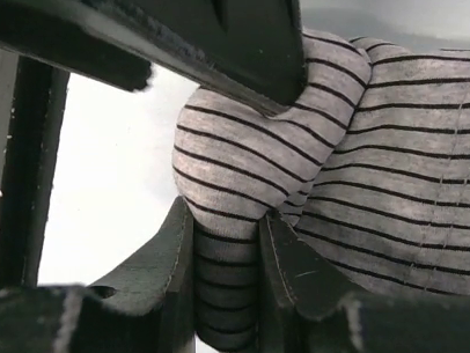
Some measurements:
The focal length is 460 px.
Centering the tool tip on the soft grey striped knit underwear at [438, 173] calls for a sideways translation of 5.6 cm right.
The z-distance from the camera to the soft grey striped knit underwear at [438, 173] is 12.2 cm.
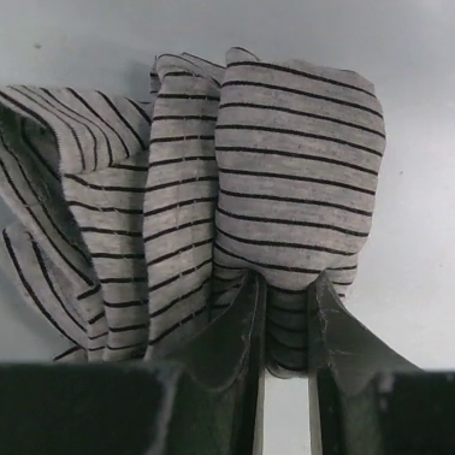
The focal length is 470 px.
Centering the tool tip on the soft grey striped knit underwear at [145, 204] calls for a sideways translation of 3.3 cm left.
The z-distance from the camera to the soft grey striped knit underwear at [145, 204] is 11.0 cm.
